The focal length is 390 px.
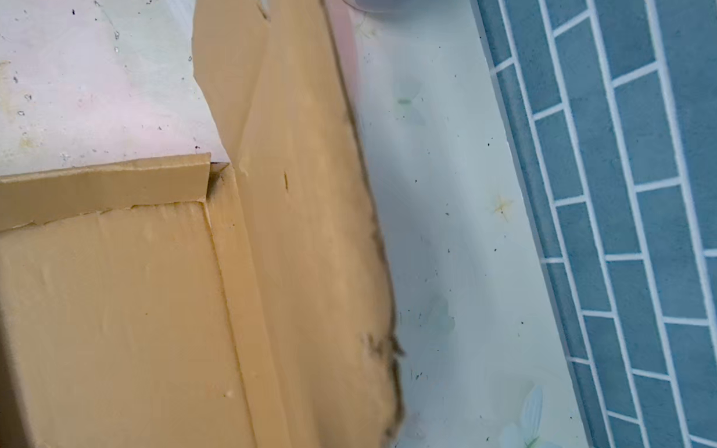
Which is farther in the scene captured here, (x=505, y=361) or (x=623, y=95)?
(x=505, y=361)

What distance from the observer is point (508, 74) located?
1.575ft

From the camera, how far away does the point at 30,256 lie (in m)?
0.235

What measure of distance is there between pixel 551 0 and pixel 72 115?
0.427m

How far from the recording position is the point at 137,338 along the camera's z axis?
0.256m

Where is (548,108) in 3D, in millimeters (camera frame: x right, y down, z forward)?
(197, -109, 451)

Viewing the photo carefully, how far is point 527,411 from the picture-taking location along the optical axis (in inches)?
17.09

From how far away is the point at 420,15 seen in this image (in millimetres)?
417

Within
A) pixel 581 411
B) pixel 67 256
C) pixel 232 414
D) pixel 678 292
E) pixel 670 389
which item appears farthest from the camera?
pixel 581 411

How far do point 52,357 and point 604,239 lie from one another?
19.77 inches

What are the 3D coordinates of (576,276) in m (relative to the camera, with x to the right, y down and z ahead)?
(0.249, 0.061, 0.474)

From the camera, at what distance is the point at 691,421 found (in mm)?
409

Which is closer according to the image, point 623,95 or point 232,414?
point 232,414

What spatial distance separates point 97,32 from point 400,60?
0.250m

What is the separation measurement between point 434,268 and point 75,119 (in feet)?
1.029

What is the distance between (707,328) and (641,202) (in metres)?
0.122

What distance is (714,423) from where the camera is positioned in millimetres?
392

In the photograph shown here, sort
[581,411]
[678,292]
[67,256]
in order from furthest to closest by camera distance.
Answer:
[581,411] > [678,292] > [67,256]

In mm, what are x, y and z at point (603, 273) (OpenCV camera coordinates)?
(263, 53, 447)

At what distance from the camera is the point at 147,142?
0.279m

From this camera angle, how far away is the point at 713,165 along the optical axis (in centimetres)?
35.0

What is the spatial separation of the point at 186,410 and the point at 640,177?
0.438 metres

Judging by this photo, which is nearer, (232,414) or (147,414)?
(147,414)
